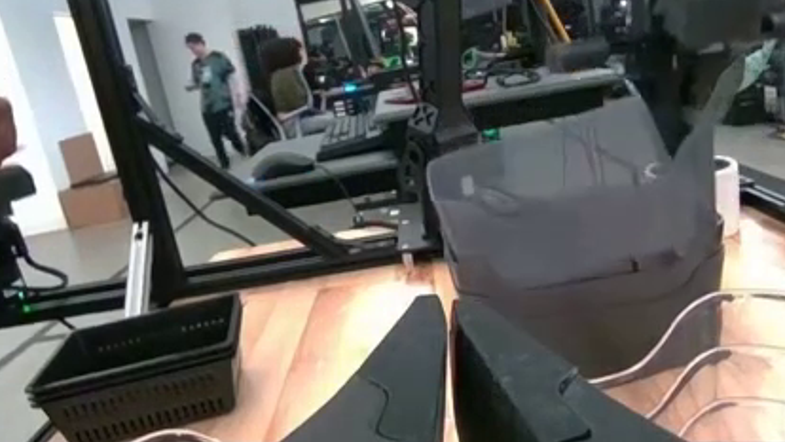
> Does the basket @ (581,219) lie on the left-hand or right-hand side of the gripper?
Right for the basket @ (581,219).
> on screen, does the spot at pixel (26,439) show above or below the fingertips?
The spot at pixel (26,439) appears below the fingertips in the picture.
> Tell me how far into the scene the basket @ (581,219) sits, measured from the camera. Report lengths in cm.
It's roughly 42.3 cm from the lens.
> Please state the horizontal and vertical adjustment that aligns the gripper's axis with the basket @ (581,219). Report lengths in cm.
Move 11.6 cm to the right and 9.8 cm down.
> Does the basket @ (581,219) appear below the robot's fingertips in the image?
No.
